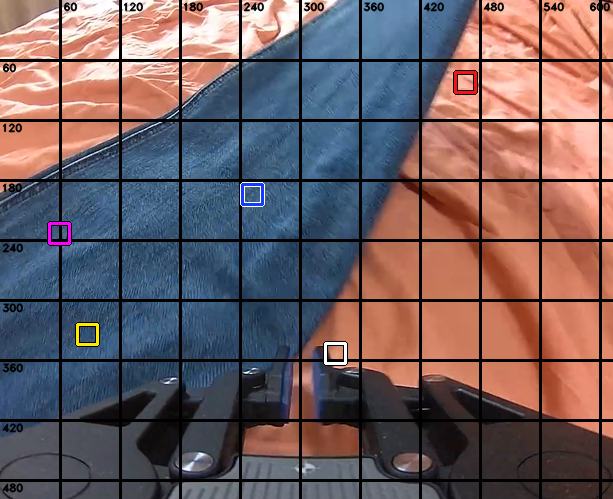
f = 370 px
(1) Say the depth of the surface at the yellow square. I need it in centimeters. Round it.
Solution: approx. 16 cm
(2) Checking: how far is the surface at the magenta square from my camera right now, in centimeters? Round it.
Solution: approx. 20 cm
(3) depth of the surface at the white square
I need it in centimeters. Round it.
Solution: approx. 17 cm
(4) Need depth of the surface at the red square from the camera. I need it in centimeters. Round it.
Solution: approx. 43 cm
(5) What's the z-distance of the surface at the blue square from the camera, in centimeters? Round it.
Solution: approx. 23 cm
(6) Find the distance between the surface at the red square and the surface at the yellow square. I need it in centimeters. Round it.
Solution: approx. 50 cm
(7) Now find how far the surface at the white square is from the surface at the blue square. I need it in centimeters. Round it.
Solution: approx. 11 cm
